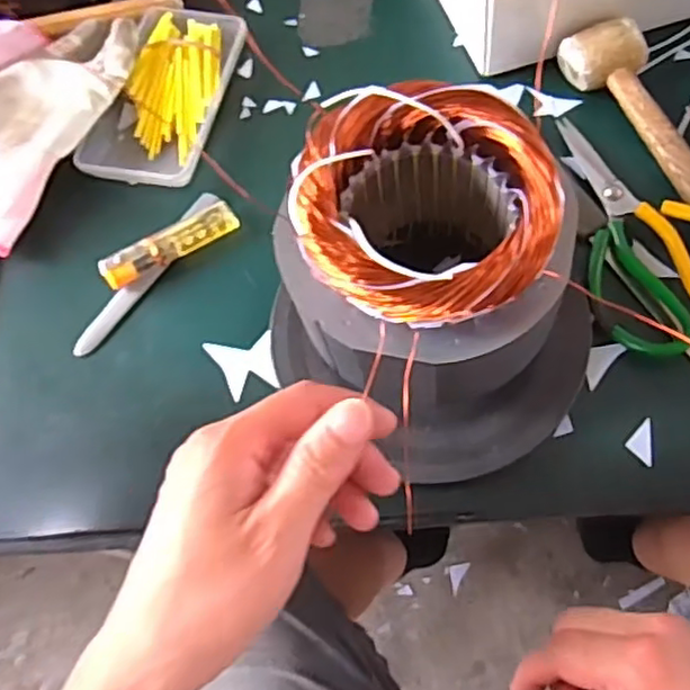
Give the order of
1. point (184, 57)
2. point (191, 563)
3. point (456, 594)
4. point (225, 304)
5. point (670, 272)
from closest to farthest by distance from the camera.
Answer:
point (191, 563) → point (670, 272) → point (225, 304) → point (184, 57) → point (456, 594)

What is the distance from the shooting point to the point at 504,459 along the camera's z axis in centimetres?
40.6

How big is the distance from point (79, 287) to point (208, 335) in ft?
0.304

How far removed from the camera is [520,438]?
1.345ft

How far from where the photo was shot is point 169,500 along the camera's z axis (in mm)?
306

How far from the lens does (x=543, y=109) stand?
0.508 meters

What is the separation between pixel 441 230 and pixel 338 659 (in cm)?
34.0

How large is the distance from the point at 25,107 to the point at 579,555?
961 millimetres

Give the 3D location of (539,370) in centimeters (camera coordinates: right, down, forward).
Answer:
(12.1, 1.5, 42.1)

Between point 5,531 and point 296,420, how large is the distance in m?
0.215

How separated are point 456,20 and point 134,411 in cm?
36.9

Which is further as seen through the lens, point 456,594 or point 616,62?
point 456,594

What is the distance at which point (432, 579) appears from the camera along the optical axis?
1.125m

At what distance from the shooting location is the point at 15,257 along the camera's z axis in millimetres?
513

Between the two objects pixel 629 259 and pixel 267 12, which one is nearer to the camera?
pixel 629 259

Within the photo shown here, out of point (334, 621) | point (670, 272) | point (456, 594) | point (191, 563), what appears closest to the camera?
point (191, 563)

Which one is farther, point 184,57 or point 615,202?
point 184,57

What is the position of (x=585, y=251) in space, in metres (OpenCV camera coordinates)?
(0.164, -0.064, 0.453)

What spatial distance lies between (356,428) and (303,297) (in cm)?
8.0

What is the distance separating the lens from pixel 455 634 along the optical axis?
109.6 centimetres

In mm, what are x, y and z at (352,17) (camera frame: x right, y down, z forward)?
(9, -272, 570)

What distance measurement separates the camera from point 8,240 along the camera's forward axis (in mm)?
508

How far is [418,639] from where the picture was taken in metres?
1.104
